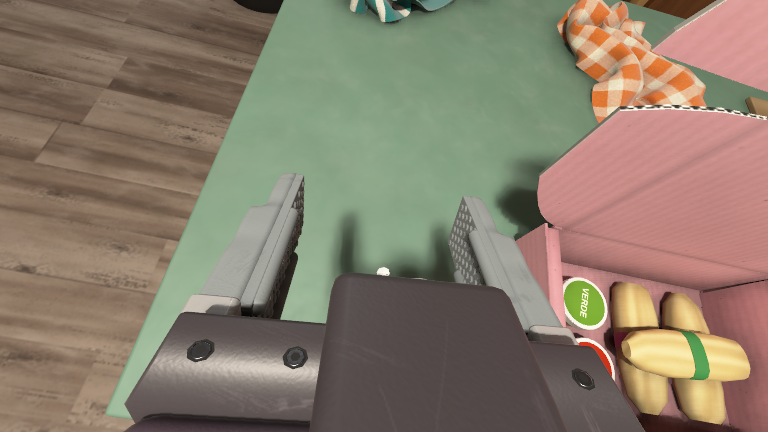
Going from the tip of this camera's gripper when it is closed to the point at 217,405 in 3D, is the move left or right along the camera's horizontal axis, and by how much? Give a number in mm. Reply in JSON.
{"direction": "left", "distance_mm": 27}

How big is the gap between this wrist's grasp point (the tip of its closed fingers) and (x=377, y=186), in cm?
20.2

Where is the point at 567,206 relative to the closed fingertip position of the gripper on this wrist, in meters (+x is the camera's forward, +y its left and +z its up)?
(0.092, -0.141, 0.004)

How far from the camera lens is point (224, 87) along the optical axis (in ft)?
4.59

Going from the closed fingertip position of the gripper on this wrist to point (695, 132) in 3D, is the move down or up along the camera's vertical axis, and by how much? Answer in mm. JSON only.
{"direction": "up", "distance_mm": 39}

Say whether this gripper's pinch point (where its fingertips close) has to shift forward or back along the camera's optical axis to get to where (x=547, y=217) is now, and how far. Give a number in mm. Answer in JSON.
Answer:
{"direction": "forward", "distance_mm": 112}

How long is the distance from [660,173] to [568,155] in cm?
5.8

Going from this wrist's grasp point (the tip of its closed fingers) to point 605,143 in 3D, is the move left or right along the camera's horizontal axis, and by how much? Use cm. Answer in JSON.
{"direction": "right", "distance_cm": 12.5}

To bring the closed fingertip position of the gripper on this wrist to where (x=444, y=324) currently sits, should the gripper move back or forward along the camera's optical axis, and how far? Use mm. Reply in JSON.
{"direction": "back", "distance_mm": 109}

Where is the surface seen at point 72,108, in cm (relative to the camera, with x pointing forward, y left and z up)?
(124.7, 118.3, 40.8)

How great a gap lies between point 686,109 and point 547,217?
12.6 cm

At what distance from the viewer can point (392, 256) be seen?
0.33 m

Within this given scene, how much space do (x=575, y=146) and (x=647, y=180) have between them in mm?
61

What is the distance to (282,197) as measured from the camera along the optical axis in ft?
0.42

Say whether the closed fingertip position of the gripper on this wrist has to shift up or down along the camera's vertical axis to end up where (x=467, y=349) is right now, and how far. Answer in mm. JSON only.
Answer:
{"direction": "down", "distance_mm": 22}

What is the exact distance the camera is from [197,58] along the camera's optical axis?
56.47 inches

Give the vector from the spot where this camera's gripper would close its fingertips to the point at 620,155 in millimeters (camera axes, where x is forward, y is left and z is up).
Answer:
(32, -138, 32)

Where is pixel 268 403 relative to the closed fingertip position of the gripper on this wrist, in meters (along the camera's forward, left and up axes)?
(-0.101, 0.019, -0.035)

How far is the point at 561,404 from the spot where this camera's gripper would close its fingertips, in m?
0.11

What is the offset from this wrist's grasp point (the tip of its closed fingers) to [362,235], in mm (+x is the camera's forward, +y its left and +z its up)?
(175, 20, -23)
